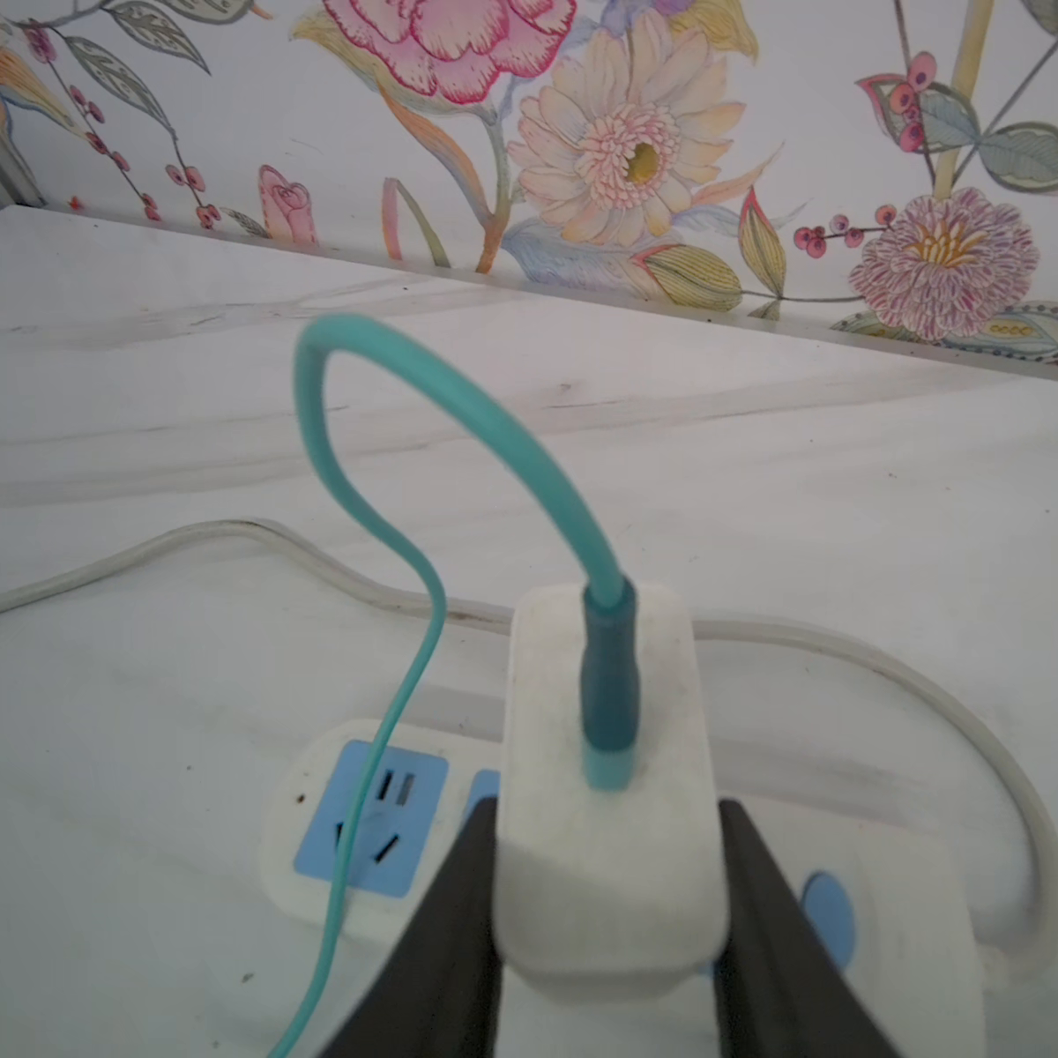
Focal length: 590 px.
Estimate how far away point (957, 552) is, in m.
0.251
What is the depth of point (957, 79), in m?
0.277
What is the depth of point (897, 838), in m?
0.161
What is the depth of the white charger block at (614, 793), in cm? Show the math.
Real size ≈ 2.9 cm
Endpoints: (501, 793), (716, 793)
Size in the image = 716 − 501 = 215 px
Distance from the camera = focal length × real size / size in the image = 590 × 2.9 / 215 = 8.0 cm
